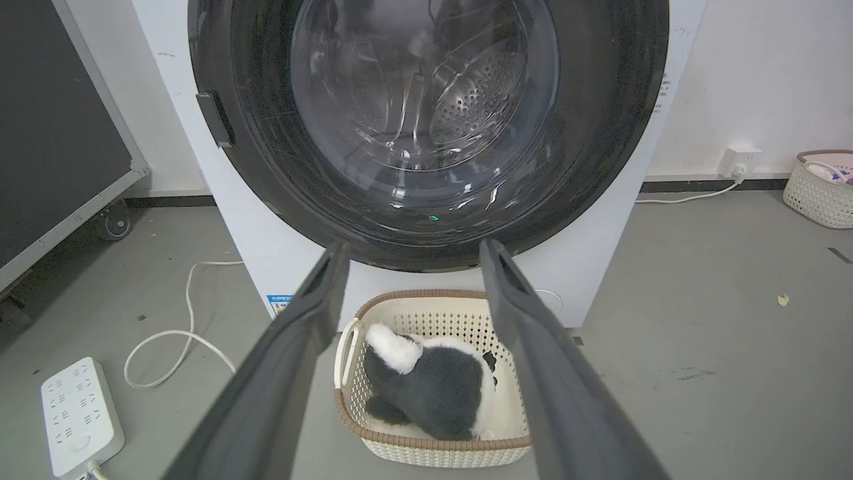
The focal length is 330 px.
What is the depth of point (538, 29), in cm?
34.8
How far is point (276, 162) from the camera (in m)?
0.400
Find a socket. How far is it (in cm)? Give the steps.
Pixel: (742, 155)
Edges: (731, 178), (747, 144)
Apparent size = sqrt((747 - 731)**2 + (178 - 144)**2) = 38 px
True size ~ 10.8 cm
Depth = focal length * true size / apparent size = 330 * 10.8 / 38 = 93.8 cm
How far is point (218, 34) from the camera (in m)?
0.317
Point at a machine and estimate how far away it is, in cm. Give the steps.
Pixel: (413, 127)
Edges: (199, 163), (648, 163)
Apparent size = 648 - 199 = 449 px
True size ~ 59.3 cm
Depth = focal length * true size / apparent size = 330 * 59.3 / 449 = 43.6 cm
